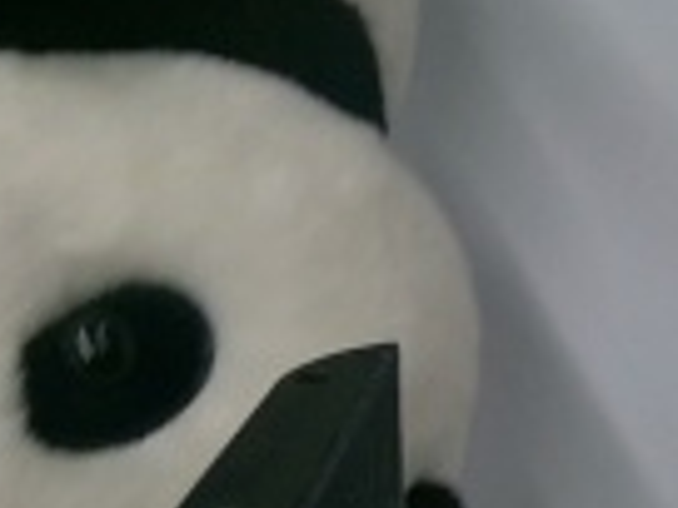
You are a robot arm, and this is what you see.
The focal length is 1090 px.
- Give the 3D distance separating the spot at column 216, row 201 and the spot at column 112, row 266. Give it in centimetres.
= 1.7
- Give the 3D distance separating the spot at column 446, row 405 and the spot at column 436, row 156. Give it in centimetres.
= 12.5
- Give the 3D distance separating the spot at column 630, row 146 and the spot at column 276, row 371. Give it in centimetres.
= 14.5
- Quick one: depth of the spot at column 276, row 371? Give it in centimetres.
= 16.0
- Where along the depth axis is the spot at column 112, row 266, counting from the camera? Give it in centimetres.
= 16.1
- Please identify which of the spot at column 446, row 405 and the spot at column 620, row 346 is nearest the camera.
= spot at column 446, row 405
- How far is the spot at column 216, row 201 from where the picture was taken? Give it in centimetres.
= 16.5
